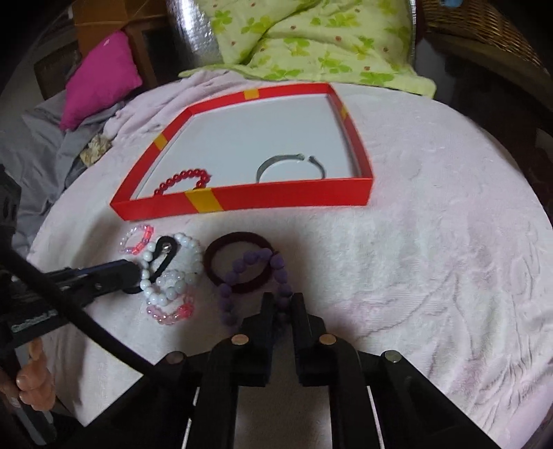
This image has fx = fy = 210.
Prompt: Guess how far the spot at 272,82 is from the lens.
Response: Maybe 45.0 cm.

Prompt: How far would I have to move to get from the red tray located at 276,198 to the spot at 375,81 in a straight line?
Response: About 50.4 cm apart.

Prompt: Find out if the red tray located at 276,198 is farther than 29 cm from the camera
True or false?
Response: False

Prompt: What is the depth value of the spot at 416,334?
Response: Approximately 10.6 cm.

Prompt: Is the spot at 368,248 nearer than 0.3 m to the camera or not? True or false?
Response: True

